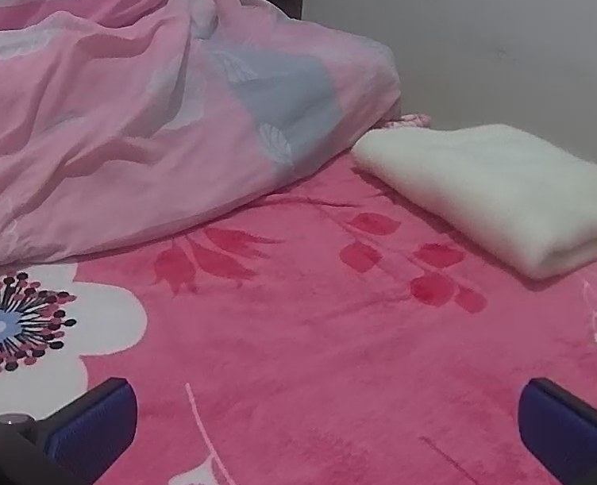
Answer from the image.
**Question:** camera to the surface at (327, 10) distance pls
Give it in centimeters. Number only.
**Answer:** 186.4

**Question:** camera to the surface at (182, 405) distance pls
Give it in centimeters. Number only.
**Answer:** 36.1

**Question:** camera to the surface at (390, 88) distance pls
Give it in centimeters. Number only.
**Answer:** 81.0

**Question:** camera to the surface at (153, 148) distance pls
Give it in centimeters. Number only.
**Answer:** 55.9

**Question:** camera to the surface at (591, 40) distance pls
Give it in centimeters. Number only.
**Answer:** 119.5

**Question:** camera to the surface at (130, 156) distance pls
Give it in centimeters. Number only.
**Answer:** 54.5

